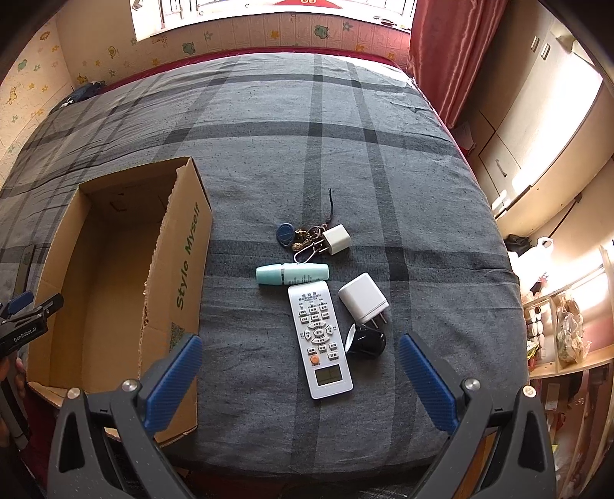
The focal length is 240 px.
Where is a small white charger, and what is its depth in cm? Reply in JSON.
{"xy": [337, 239], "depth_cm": 30.1}
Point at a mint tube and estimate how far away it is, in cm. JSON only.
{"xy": [292, 273], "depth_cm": 28.0}
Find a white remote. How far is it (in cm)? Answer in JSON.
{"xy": [321, 342], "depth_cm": 25.1}
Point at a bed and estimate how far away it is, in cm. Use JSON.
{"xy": [422, 192], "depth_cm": 36.9}
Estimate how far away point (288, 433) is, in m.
0.216
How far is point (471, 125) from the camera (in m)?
0.902
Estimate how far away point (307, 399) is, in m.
0.235
